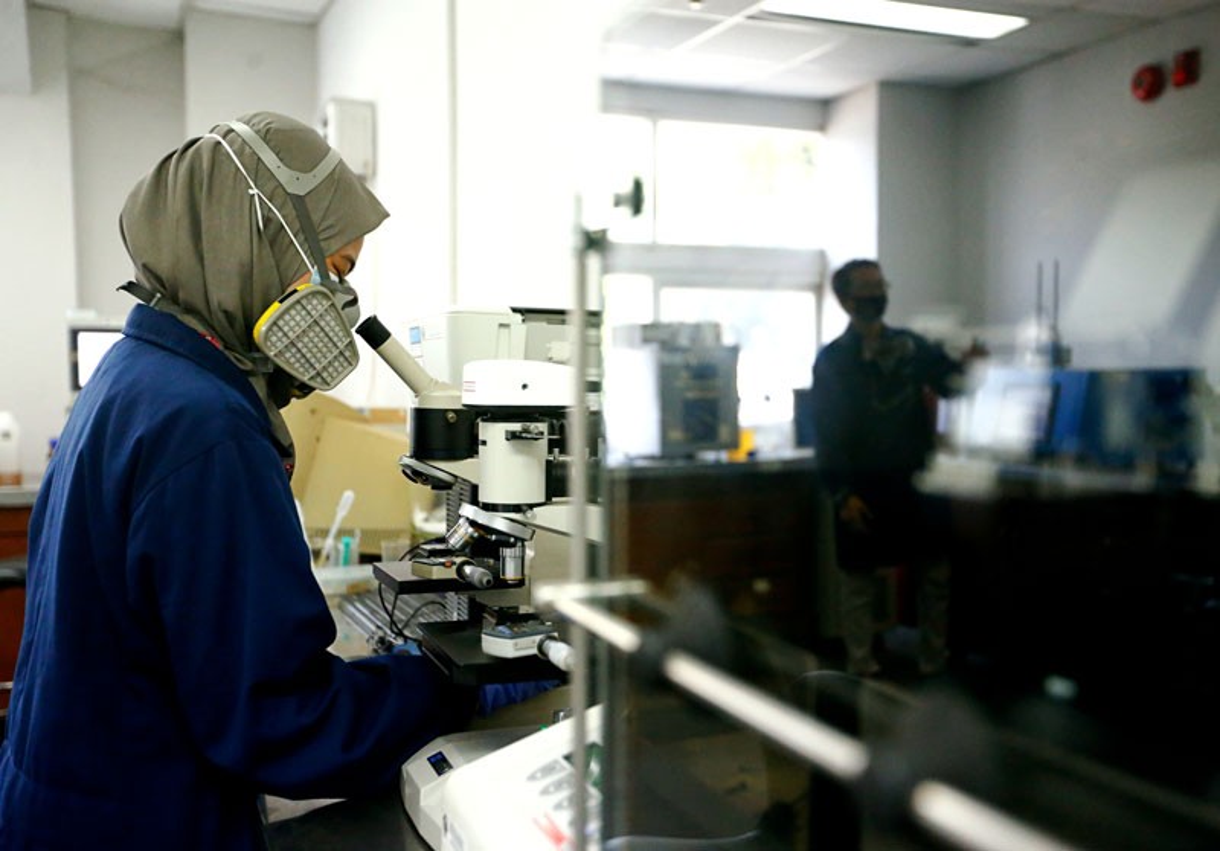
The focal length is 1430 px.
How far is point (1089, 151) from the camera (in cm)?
90.4
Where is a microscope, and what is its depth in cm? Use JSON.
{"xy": [481, 487], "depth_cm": 147.1}
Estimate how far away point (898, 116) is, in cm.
98.1
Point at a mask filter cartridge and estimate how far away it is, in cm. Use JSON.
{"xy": [308, 337], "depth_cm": 142.5}
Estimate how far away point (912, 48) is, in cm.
96.3
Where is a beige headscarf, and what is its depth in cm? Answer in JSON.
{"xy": [238, 232], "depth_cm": 142.5}
